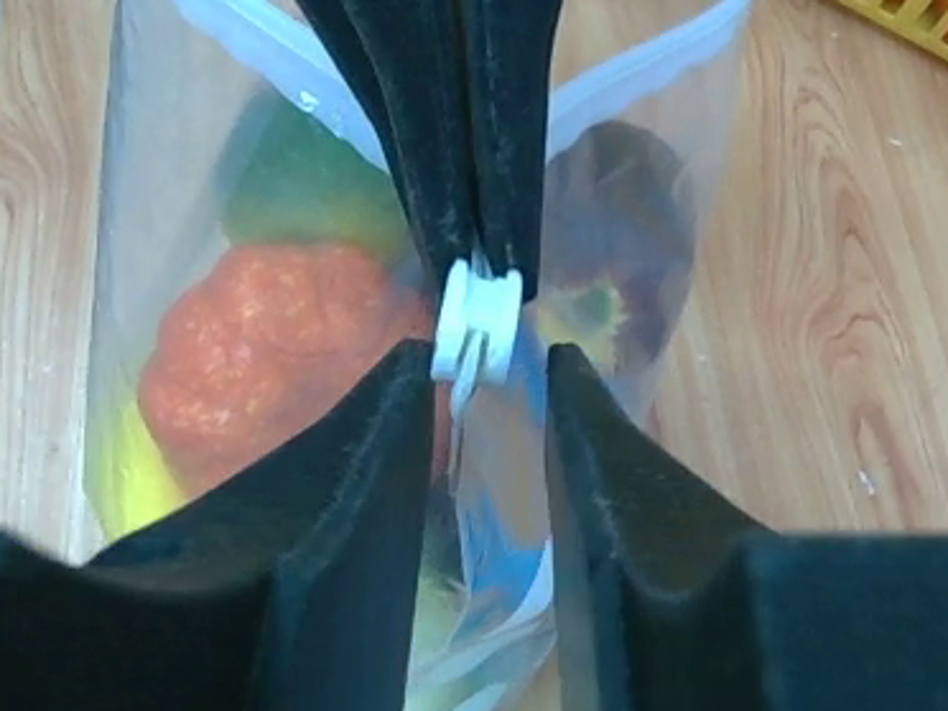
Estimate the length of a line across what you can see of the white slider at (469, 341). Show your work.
Physical size ≈ 1.1 cm
Endpoints: (434, 334), (514, 350)
Apparent size = √((514 − 434)² + (350 − 334)²) = 82 px
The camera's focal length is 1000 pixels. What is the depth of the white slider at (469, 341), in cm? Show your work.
Distance from the camera = focal length × physical size ÷ apparent size = 1000 × 1.1 ÷ 82 = 13.4 cm
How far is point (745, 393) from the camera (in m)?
0.402
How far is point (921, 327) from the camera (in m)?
0.423
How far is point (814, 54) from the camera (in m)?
0.484
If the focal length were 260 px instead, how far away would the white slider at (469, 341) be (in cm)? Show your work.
Distance from the camera = focal length × physical size ÷ apparent size = 260 × 1.1 ÷ 82 = 3.5 cm
